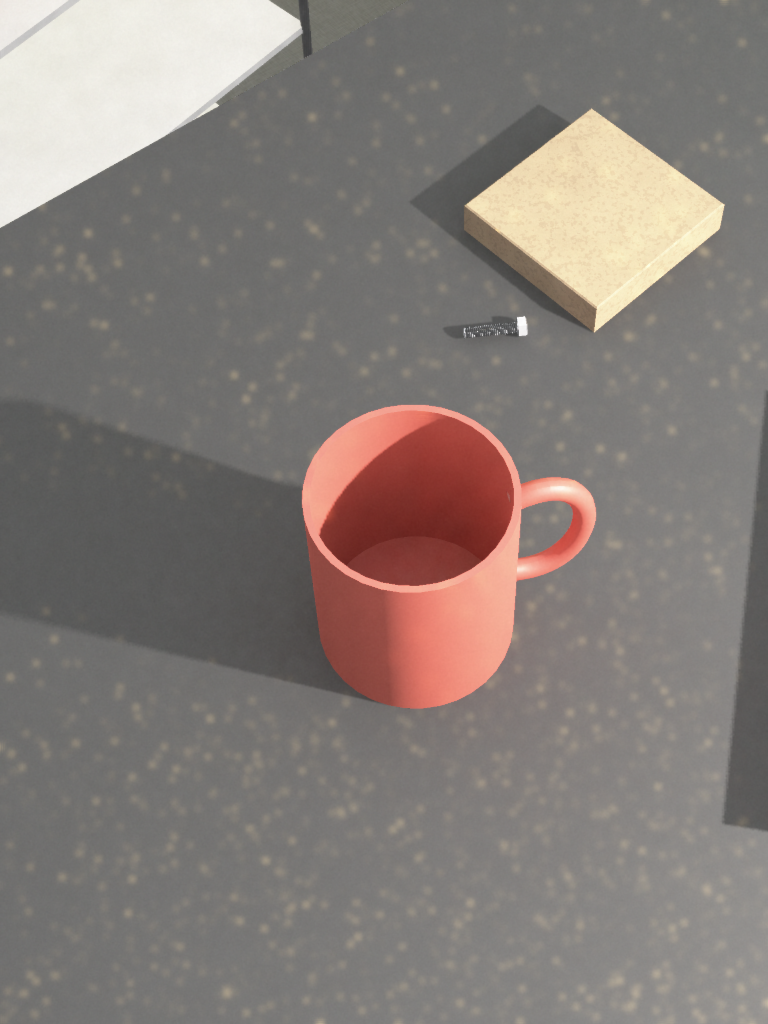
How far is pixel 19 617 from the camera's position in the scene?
0.84 m

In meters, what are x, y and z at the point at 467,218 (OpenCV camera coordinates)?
(0.043, -0.152, 0.937)

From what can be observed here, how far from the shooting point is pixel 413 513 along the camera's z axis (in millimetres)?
832

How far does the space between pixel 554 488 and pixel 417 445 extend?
0.07 meters

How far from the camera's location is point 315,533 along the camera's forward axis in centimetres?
73.0

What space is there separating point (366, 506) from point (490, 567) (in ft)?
0.35

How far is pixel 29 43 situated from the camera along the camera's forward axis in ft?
6.36

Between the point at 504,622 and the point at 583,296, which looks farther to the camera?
the point at 583,296

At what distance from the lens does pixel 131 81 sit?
1.91 m

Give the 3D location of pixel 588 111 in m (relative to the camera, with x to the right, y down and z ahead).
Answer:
(0.108, -0.212, 0.960)

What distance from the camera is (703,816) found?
78.0 cm

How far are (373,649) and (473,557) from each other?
0.10 metres

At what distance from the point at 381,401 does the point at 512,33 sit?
0.26 metres

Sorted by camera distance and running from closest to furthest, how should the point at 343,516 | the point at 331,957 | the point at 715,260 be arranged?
the point at 331,957 < the point at 343,516 < the point at 715,260

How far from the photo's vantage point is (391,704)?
2.656ft

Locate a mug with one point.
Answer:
(419,530)

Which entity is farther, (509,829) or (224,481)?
(224,481)

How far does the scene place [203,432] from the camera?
2.915ft
